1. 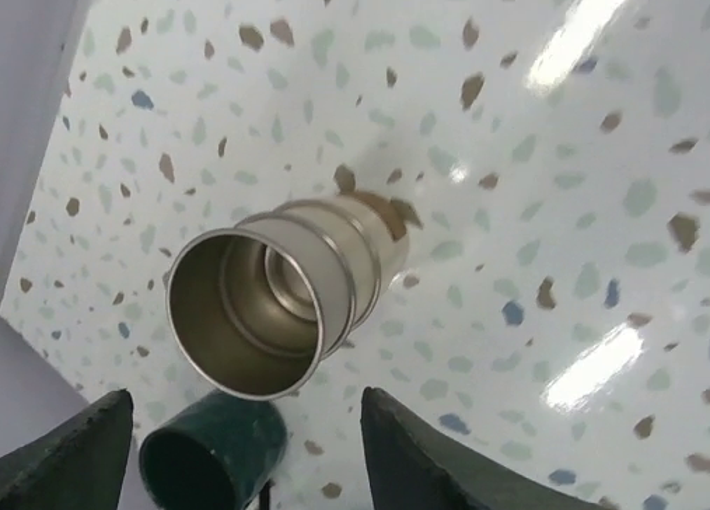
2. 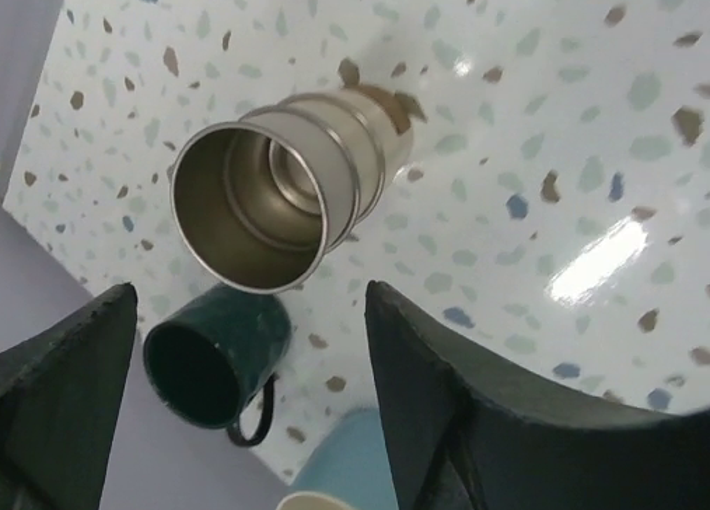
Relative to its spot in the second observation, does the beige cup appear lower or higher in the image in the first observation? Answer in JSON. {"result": "lower"}
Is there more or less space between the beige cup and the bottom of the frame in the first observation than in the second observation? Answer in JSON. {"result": "less"}
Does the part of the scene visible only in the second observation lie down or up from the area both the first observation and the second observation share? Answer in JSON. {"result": "down"}
